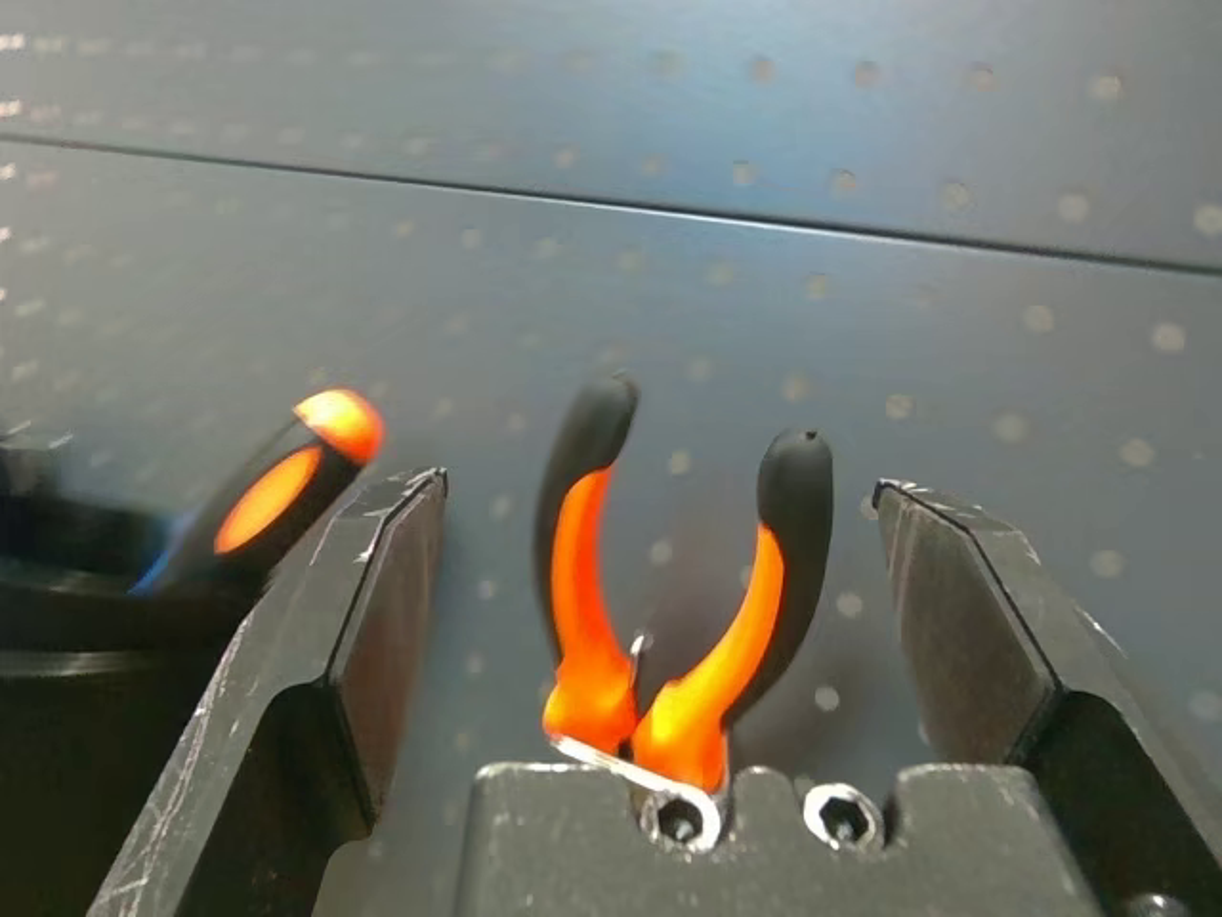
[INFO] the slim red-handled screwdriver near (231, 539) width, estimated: 2.2 cm
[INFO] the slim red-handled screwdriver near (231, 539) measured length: 6.2 cm
